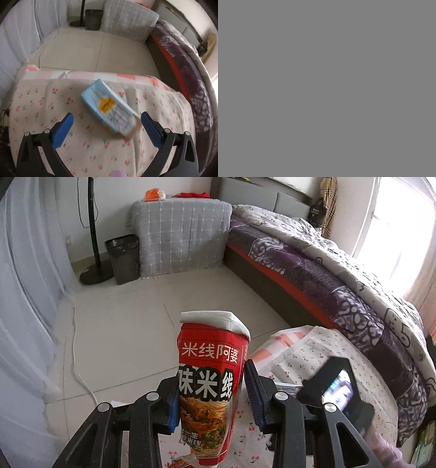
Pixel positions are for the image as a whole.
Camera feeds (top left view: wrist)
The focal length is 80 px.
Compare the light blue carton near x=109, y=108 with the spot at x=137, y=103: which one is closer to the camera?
light blue carton near x=109, y=108
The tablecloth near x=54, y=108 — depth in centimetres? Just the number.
14.6
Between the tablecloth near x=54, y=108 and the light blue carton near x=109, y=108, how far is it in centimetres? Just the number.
11.3
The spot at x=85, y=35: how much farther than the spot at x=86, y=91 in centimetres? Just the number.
61.8
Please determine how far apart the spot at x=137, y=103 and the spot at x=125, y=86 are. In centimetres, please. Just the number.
5.1
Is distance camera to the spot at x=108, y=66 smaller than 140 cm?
Yep
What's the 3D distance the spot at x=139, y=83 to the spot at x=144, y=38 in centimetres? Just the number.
100.2
